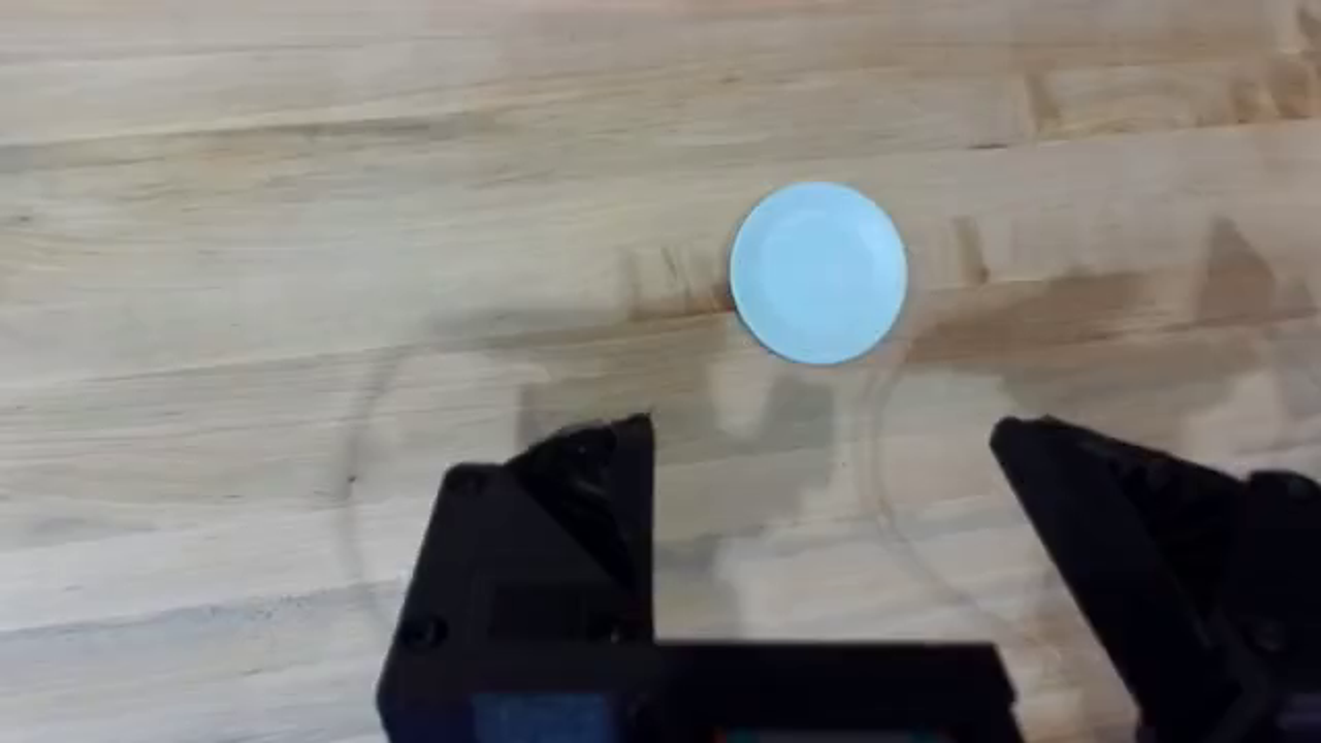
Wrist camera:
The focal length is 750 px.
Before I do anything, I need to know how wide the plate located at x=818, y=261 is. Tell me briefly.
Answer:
That'd be about 0.113 metres.
